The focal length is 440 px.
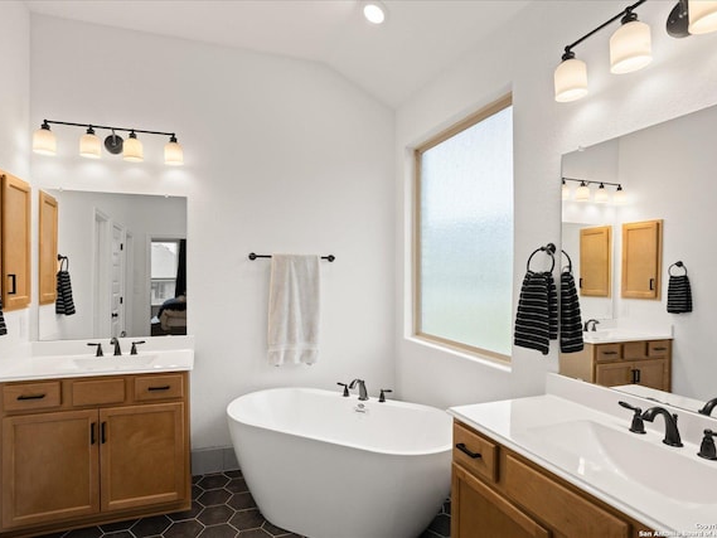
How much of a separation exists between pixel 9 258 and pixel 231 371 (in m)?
1.51

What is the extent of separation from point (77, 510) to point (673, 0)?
355cm

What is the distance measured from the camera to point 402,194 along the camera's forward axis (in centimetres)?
351

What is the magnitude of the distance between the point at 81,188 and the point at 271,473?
7.17ft

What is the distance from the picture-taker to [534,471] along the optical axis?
4.61 ft

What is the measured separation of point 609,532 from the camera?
1.16 meters

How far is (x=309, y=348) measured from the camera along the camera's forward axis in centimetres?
331

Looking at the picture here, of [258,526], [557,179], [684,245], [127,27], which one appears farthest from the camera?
[127,27]

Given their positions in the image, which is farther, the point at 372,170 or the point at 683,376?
the point at 372,170

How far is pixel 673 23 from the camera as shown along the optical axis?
148 cm

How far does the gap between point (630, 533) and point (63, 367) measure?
2.77 meters

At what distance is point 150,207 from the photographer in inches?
118

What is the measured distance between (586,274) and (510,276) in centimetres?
61

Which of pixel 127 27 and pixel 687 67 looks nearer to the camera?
pixel 687 67

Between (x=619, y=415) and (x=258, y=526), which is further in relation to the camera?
(x=258, y=526)

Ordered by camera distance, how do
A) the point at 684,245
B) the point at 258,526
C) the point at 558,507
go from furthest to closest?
the point at 258,526, the point at 684,245, the point at 558,507

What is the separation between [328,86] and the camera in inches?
136

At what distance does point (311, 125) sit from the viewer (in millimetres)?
3404

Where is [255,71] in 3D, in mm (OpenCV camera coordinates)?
(-769, -1469, 3255)

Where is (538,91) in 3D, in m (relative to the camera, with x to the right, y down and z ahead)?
(0.87, -0.86, 2.17)

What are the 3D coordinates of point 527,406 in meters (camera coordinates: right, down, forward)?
(0.72, 0.59, 1.91)

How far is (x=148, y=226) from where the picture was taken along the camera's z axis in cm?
301

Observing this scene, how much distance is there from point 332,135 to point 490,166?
1.34 metres
